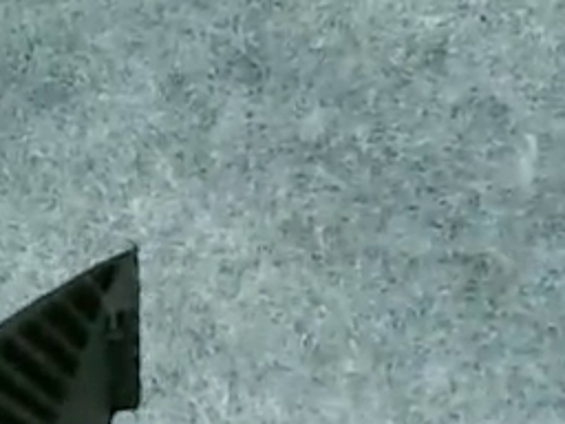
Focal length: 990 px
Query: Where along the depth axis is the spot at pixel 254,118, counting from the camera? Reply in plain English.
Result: It's roughly 20.3 cm from the lens.
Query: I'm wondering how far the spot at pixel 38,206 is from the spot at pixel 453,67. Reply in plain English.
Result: Somewhere around 9.2 cm.
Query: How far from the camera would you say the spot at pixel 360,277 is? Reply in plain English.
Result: Around 20.3 cm.
